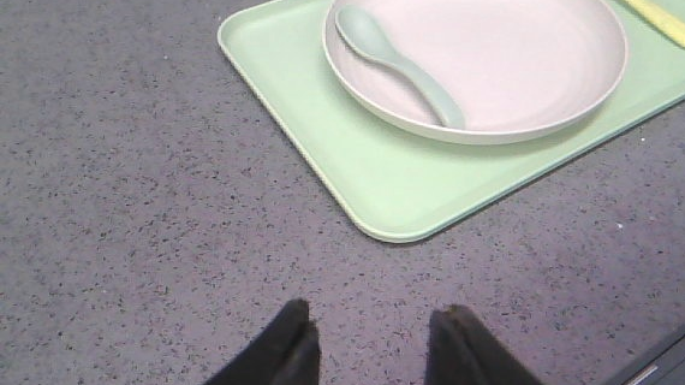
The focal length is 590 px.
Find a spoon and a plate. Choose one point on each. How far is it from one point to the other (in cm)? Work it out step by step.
Spoon: pixel (358, 27), depth ≈ 45.8 cm
Plate: pixel (522, 42), depth ≈ 47.1 cm
Offset across the image ≈ 13.0 cm
Depth offset = 47.1 - 45.8 = 1.3 cm
Straight-line distance = √(offset across the image² + depth offset²) = √(13.0² + 1.3²) = 13.1 cm
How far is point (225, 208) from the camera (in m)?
0.371
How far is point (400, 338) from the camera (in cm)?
31.7
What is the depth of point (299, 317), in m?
0.108
